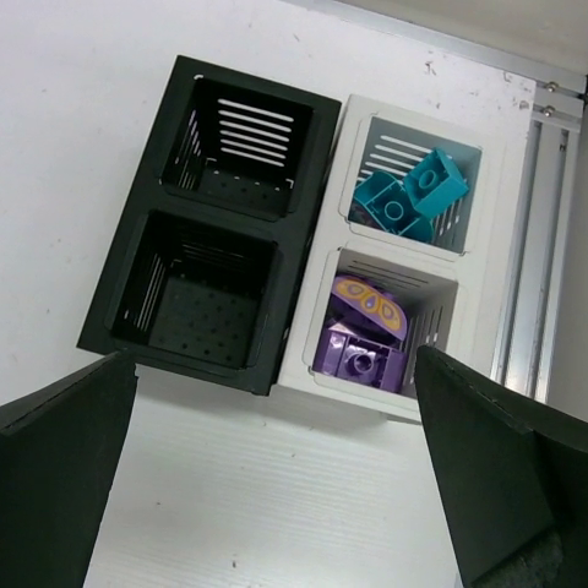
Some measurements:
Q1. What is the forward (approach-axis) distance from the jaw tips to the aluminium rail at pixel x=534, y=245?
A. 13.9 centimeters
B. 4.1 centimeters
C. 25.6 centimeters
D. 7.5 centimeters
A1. C.

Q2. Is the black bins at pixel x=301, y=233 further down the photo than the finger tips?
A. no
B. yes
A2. A.

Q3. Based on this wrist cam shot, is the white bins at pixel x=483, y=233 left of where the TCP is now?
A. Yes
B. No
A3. B.

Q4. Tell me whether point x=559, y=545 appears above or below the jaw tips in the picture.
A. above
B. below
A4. B.

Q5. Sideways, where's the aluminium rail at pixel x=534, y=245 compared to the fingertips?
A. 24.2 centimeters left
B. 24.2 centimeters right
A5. B.

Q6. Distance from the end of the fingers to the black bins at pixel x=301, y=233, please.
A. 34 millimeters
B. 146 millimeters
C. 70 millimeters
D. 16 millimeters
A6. B.

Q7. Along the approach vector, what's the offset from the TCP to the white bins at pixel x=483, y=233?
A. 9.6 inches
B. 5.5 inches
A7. B.

